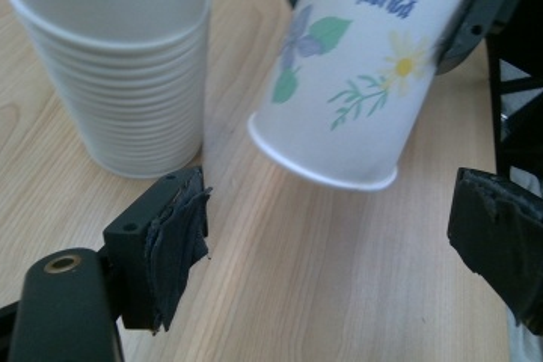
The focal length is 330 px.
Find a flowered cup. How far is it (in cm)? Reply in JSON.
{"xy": [332, 121], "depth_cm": 10.9}
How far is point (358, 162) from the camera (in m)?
0.115
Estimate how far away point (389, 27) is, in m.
0.099
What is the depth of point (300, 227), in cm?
21.3
